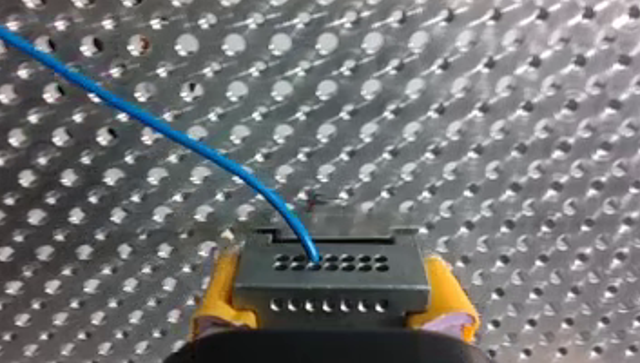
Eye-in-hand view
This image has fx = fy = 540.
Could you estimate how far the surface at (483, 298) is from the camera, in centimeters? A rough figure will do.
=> 29
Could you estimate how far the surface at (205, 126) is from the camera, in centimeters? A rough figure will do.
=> 25
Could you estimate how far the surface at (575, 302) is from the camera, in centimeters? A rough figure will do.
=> 29
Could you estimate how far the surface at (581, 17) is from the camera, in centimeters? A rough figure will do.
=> 23
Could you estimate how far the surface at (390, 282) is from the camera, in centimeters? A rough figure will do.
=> 12
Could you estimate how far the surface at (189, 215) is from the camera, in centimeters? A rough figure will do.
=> 27
